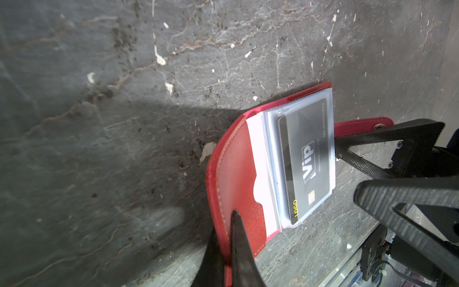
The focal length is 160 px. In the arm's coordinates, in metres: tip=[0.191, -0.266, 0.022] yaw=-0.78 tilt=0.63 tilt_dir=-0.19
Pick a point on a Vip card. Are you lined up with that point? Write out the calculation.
Vip card: pixel (306, 159)
Spot straight below the gripper: (216, 215)
Offset right in the image ≈ 0.071 m
Offset up in the image ≈ 0.029 m
Image right, in the arm's axes = (cos(yaw), sin(yaw)) = (cos(-0.78), sin(-0.78)) = (0.711, -0.703)
Image up, in the arm's axes = (-sin(yaw), cos(yaw)) = (0.703, 0.711)
Move = offset right × image right + offset up × image up = 0.071 × (0.711, -0.703) + 0.029 × (0.703, 0.711) = (0.071, -0.029) m
Target = tip + move = (0.191, -0.266) + (0.071, -0.029) = (0.262, -0.295) m
Length of the move = √(0.071² + (-0.029)²) = 0.077 m
Lined up (within 0.02 m)? 0.077 ≥ 0.02, so no
